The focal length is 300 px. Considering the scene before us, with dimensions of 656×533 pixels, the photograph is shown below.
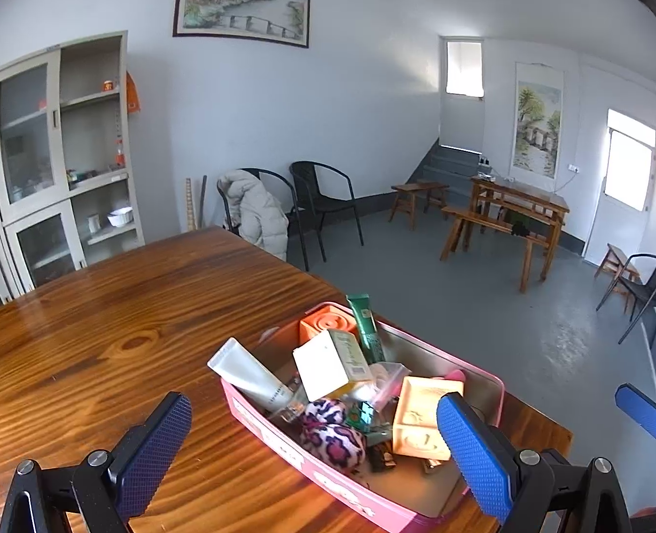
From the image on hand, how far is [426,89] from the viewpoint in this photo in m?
3.56

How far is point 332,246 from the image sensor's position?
2.64 meters

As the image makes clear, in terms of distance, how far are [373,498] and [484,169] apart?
4.51 m

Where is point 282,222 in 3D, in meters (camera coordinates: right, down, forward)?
(-0.296, -0.296, 1.956)

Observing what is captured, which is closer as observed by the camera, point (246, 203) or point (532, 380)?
point (532, 380)

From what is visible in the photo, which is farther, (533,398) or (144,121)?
(144,121)

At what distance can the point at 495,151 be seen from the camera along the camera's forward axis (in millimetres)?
3638

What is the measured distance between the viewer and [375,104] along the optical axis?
117.88 inches

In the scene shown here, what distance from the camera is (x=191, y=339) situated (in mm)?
385

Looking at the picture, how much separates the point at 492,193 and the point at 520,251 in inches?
31.53

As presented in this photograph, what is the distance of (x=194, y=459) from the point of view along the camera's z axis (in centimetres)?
22.0

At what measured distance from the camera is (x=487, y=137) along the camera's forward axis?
11.963 feet

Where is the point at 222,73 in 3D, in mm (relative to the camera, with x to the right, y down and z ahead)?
(-737, -1451, 1779)

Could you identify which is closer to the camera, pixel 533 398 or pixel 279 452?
pixel 279 452

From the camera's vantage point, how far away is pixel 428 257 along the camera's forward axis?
8.279 ft

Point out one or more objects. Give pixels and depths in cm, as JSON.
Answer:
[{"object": "table", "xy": [65, 345], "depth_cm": 34.3}]

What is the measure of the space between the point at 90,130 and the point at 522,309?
313.0cm

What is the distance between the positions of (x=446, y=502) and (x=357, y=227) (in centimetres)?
300.3
